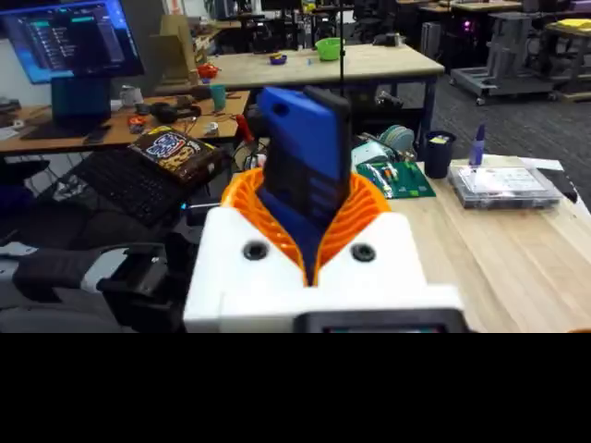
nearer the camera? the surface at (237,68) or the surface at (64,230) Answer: the surface at (64,230)
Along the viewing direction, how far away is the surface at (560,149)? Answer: 3.05 m
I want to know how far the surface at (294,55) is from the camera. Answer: 2.95 m
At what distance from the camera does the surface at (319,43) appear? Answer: 2.74 m
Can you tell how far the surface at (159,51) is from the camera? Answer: 2.33 m
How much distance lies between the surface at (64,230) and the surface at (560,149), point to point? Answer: 3.78 m
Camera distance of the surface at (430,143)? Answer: 0.86 m
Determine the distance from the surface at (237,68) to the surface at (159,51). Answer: 0.59 m
